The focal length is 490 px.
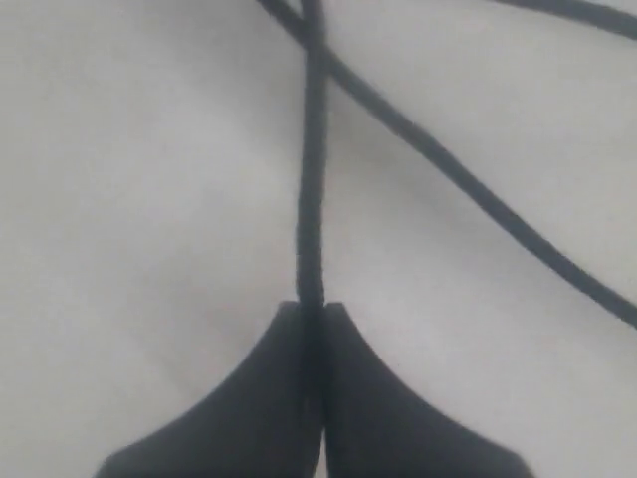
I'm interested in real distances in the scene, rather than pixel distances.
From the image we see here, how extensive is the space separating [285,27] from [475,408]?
0.16m

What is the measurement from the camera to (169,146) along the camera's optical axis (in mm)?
184

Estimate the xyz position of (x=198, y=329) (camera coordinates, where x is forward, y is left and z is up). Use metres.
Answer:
(0.193, 0.046, -0.044)

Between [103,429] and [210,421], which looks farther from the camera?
[103,429]

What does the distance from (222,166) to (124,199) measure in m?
0.04

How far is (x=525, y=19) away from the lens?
176mm

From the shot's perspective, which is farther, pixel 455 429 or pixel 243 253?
pixel 243 253

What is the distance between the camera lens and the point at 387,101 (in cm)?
18.0

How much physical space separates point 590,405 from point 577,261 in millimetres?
60

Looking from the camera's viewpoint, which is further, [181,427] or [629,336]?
[629,336]

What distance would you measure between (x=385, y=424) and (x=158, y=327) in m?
0.15

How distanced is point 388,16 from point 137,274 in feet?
0.44

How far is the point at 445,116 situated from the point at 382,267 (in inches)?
2.40

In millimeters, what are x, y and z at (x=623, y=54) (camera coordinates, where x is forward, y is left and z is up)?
(178, -110, 58)

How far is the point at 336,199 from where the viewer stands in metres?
0.18

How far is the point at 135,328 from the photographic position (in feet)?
0.63

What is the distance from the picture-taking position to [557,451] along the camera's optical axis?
0.656 ft

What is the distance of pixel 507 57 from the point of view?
0.583ft

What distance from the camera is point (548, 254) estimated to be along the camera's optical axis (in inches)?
7.40

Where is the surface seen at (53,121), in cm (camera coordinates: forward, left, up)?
(18.4, 9.8, 3.5)

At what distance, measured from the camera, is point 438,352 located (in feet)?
0.63
